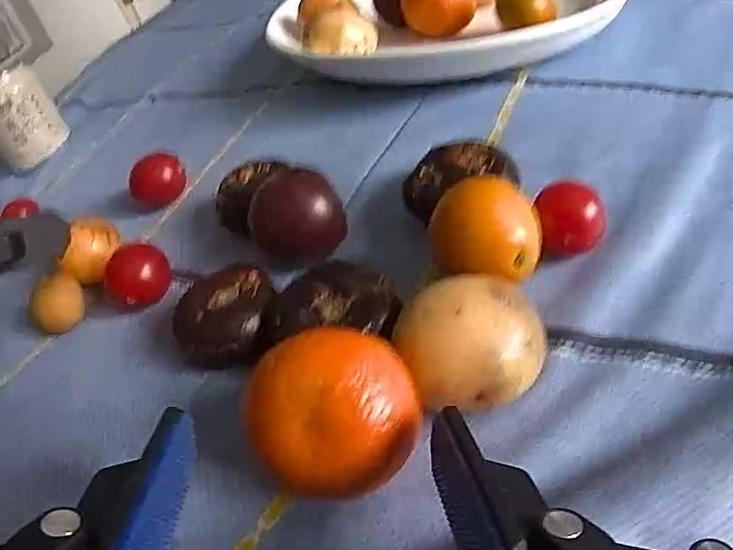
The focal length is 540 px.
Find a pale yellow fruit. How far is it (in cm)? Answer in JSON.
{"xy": [471, 342], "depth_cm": 13.7}
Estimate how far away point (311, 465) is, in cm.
12.2
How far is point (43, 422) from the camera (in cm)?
19.7
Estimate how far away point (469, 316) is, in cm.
14.0
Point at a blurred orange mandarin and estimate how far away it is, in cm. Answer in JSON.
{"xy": [332, 413], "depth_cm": 12.2}
